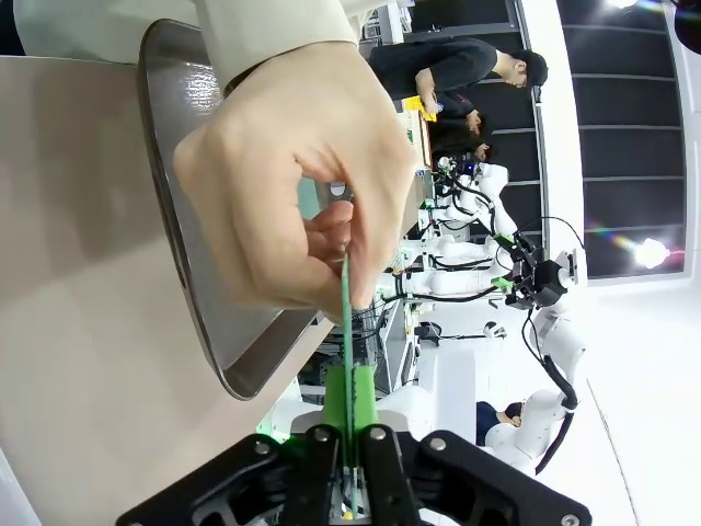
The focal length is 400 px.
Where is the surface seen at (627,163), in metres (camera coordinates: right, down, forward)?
(3.897, -1.467, 4.498)

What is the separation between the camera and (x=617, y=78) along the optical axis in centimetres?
414.0

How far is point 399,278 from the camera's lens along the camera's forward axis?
2005 millimetres

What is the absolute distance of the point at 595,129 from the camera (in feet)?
14.750

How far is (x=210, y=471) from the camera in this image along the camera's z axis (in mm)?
88

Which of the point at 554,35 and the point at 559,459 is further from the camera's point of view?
the point at 554,35

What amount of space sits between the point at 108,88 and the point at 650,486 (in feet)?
12.496

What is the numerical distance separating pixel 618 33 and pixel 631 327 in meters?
4.017

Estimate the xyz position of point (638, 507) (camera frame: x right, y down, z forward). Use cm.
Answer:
(222.2, 186.3, 204.8)

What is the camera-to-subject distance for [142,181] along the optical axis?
0.436m

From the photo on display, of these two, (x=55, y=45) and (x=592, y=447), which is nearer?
(x=55, y=45)

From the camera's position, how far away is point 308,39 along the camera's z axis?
0.182 metres

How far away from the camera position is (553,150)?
478.5 centimetres

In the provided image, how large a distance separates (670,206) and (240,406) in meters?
6.364

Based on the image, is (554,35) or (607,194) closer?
(554,35)

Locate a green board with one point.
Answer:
(347, 318)

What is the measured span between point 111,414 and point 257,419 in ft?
1.094

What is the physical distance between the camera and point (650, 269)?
4852mm
